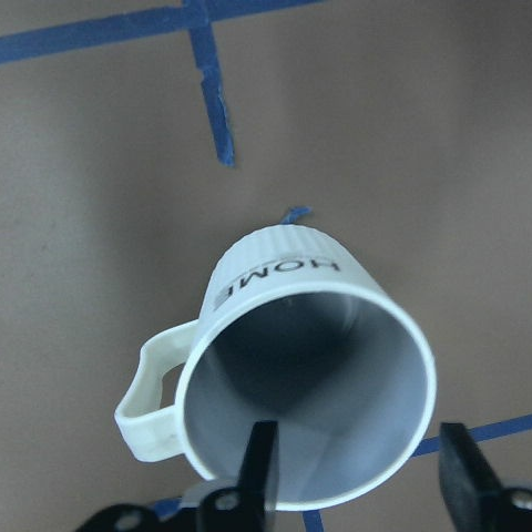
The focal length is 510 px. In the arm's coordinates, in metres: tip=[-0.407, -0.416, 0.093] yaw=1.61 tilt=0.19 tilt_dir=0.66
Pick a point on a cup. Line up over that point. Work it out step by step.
Cup: at (298, 343)
Where the gripper would land: (321, 331)
Offset right in the picture ~ -0.011 m
Offset up in the picture ~ -0.006 m
Picture right, in the arm's axes = (cos(yaw), sin(yaw)) = (cos(1.61), sin(1.61)) = (-0.039, 0.999)
Picture up, in the arm's axes = (-sin(yaw), cos(yaw)) = (-0.999, -0.039)
Move = offset right * picture right + offset up * picture up = -0.011 * (-0.039, 0.999) + (-0.006) * (-0.999, -0.039) = (0.006, -0.011) m
New position = tip + move = (-0.407, -0.416) + (0.006, -0.011) = (-0.401, -0.427) m
Length of the move = sqrt(0.006**2 + (-0.011)**2) = 0.013 m
Lined up before the move (within 0.02 m)? 0.013 < 0.02, so yes
